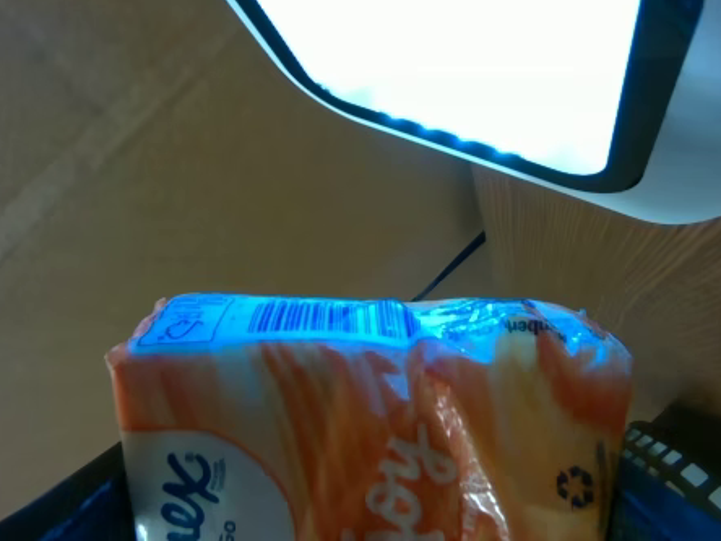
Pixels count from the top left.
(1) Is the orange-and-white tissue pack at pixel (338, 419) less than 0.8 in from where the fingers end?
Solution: no
